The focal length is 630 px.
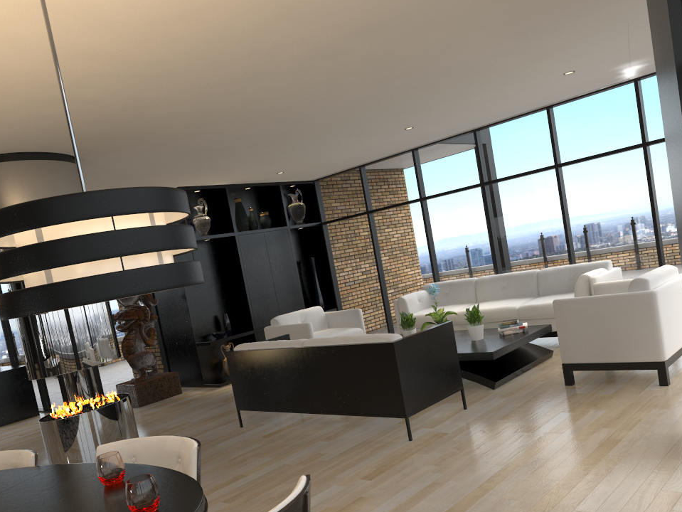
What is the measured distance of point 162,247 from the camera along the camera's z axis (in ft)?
5.19

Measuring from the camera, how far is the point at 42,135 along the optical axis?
15.8ft

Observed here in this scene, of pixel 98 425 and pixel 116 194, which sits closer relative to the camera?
pixel 116 194

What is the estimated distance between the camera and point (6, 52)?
3.25 metres

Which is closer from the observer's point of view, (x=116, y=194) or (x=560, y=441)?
(x=116, y=194)

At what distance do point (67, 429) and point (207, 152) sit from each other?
3.05 metres

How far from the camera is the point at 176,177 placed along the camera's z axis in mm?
7671

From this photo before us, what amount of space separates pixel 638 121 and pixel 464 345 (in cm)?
322

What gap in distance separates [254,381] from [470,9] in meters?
3.49

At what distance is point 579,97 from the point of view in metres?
7.42

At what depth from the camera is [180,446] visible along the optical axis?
2519 millimetres

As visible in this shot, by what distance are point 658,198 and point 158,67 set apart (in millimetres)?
5559

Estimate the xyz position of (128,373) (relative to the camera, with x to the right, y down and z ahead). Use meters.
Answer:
(-3.01, 1.66, 8.72)

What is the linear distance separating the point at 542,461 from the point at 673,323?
207 cm

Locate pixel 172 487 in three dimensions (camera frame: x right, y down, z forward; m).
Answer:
(-0.56, 0.77, 2.02)

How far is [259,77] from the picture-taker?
4.46 meters

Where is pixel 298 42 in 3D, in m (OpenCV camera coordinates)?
(-0.26, -1.28, 3.93)

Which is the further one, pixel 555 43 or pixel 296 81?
pixel 555 43

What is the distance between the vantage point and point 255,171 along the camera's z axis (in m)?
8.37

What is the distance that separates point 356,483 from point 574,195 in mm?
5089

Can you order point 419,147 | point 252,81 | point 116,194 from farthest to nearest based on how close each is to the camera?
point 419,147 > point 252,81 > point 116,194

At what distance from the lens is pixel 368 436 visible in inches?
191

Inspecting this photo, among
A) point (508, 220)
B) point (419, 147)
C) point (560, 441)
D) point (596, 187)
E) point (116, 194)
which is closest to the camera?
point (116, 194)
